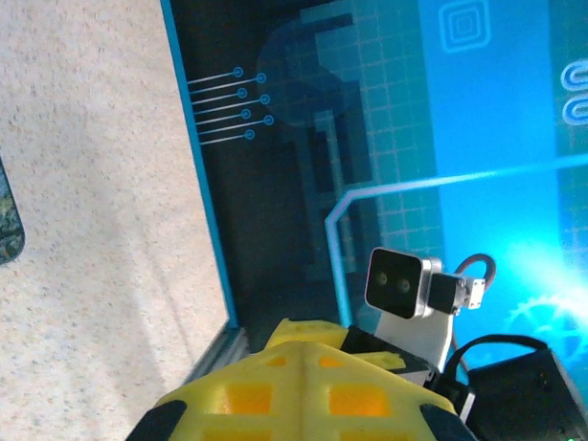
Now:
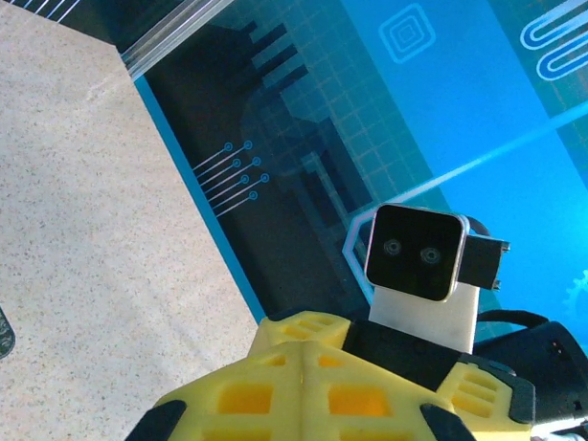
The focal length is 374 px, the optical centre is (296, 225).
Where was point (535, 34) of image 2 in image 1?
[575, 76]
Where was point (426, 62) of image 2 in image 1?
[471, 62]
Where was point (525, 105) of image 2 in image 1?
[540, 138]
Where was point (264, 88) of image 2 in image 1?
[300, 22]
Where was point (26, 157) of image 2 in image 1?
out of view
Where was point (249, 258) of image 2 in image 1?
[224, 199]
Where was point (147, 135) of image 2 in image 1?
[154, 23]
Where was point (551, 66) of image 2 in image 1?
[575, 111]
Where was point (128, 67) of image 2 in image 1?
out of view
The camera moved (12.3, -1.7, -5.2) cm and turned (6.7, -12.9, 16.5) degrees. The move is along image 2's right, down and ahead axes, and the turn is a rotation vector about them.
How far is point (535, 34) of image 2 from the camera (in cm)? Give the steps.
Same point in image 1: (575, 76)
Lens distortion: small
Without the rotation = (575, 76) rotated by (-6.7, 12.9, -16.5) degrees = (649, 4)
Parallax in x = 649 - 535 = 114 px
Pixels from centre = 649 - 296 = 353 px
Depth = (focal length · move right - pixels from centre · move ahead) / parallax = (374 · 12.3 - 353 · (-5.2)) / 114 = (4600.2 - (-1835.6)) / 114 = 6435.8 / 114 = 56.5 cm
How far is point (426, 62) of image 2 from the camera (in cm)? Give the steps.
Same point in image 1: (471, 62)
Lens distortion: small
Without the rotation = (471, 62) rotated by (-6.7, 12.9, -16.5) degrees = (518, 37)
Parallax in x = 518 - 426 = 92 px
Pixels from centre = 518 - 296 = 222 px
Depth = (focal length · move right - pixels from centre · move ahead) / parallax = (374 · 12.3 - 222 · (-5.2)) / 92 = (4600.2 - (-1154.4)) / 92 = 5754.6 / 92 = 62.6 cm
